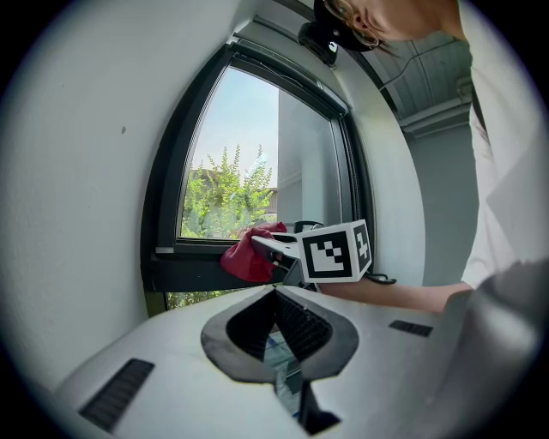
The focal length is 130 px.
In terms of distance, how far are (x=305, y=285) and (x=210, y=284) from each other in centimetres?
17.9

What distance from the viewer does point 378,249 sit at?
19.08 inches

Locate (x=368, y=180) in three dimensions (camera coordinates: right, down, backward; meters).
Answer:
(0.473, -0.198, -0.532)

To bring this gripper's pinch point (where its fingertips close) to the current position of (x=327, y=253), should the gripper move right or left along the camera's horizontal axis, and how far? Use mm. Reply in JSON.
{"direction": "right", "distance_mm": 52}

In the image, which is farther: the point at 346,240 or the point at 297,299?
the point at 346,240

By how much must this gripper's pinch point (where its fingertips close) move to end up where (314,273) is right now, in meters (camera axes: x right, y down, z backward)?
(0.042, 0.008, -0.031)

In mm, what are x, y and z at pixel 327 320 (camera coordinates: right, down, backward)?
(29, 53, -55)

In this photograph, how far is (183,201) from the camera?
0.874 ft

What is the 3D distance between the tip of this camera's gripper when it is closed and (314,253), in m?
0.053

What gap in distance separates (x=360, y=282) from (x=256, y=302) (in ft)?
0.479

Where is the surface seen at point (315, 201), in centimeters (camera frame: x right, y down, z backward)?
(20.6, -9.0, -59.1)

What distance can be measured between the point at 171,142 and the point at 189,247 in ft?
0.665

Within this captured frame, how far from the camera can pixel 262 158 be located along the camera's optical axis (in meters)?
0.426

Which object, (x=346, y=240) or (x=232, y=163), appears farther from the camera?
(x=232, y=163)

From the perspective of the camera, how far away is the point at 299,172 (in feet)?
1.792

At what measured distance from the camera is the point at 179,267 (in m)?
0.197

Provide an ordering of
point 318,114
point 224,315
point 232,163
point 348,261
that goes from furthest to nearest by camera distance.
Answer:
point 318,114 → point 232,163 → point 348,261 → point 224,315

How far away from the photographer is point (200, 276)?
0.700 ft

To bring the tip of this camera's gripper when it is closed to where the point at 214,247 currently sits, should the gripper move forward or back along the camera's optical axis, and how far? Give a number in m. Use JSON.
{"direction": "forward", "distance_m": 0.112}

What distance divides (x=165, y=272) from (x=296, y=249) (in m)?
0.229

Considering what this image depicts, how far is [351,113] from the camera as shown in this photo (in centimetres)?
57.7

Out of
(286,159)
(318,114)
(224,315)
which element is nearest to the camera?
(224,315)

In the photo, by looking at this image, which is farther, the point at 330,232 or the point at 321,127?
the point at 321,127

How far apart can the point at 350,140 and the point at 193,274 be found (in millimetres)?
865

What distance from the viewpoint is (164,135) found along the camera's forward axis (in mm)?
159

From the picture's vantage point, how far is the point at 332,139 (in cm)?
64.5

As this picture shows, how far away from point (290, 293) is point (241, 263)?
0.153 metres
